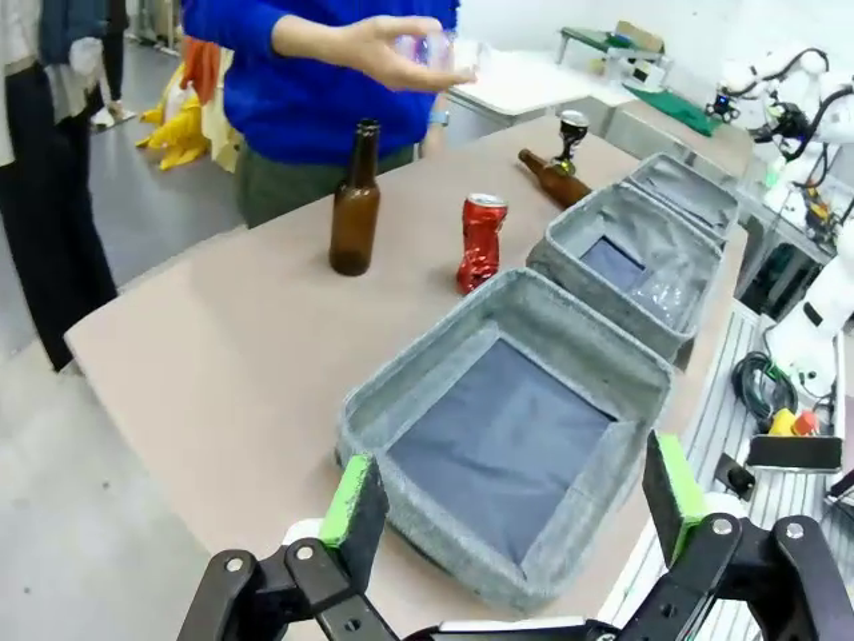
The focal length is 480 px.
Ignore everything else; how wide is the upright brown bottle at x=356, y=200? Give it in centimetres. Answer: Approx. 5 cm.
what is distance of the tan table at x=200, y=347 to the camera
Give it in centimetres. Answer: Approx. 48 cm.
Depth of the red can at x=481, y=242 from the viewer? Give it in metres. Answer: Approx. 0.56 m.
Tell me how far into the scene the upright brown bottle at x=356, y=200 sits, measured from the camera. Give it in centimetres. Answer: Approx. 52 cm.
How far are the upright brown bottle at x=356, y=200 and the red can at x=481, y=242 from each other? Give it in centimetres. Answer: Approx. 15 cm.
